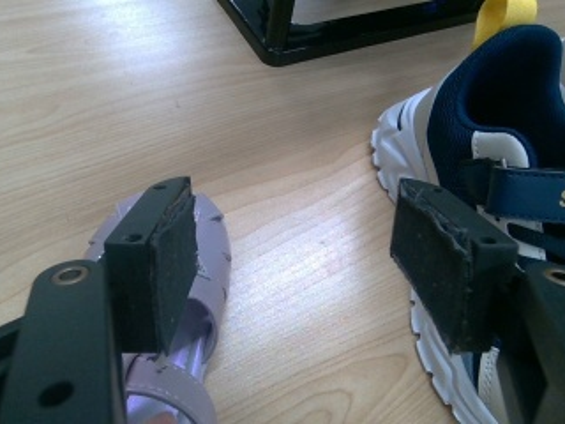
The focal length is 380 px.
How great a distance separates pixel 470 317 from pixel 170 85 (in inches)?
10.01

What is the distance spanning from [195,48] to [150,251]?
265mm

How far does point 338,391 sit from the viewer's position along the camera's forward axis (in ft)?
0.612

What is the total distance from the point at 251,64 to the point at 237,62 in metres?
0.011

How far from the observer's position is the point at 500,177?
0.157m

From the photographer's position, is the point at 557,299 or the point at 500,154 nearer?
the point at 557,299

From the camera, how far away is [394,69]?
0.327 m

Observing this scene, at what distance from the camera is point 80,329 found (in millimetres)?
59

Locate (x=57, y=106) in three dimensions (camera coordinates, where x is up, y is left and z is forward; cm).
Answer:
(6.9, 14.9, 24.6)

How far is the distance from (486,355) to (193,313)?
0.127 metres

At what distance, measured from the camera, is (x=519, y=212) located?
157 millimetres

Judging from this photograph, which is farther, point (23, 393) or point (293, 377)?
point (293, 377)

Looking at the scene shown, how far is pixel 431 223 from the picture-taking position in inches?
3.56

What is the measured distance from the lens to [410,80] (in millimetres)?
323

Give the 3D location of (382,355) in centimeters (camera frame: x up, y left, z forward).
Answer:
(-7.4, -5.1, 19.9)

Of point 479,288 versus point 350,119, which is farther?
point 350,119

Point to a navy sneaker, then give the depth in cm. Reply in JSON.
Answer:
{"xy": [516, 168], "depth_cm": 15.5}

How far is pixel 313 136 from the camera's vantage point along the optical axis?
271mm
